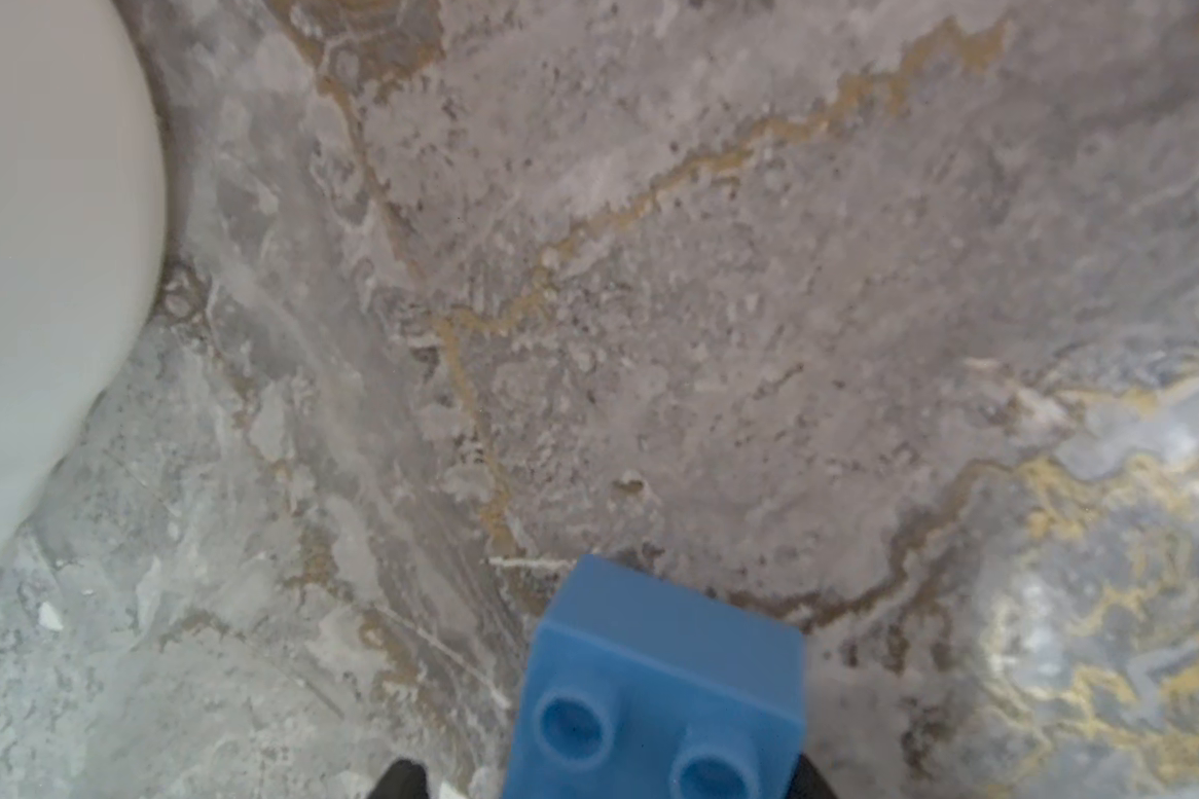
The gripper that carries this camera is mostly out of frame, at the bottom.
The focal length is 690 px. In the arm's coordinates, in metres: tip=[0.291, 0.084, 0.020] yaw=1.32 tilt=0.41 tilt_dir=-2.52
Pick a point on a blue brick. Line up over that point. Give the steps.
Blue brick: at (659, 725)
Spot straight below the gripper: (587, 795)
Offset right in the image ≈ 0.011 m
Offset up in the image ≈ 0.018 m
Image right, in the arm's axes = (cos(yaw), sin(yaw)) = (cos(1.32), sin(1.32)) = (0.248, 0.969)
Image up, in the arm's axes = (-sin(yaw), cos(yaw)) = (-0.969, 0.248)
Move = offset right × image right + offset up × image up = 0.011 × (0.248, 0.969) + 0.018 × (-0.969, 0.248) = (-0.015, 0.015) m
Goal = tip + move = (0.291, 0.084) + (-0.015, 0.015) = (0.276, 0.099) m
Length of the move = √((-0.015)² + 0.015²) = 0.021 m
Lined up already (within 0.02 m)? 0.021 ≥ 0.02, so no
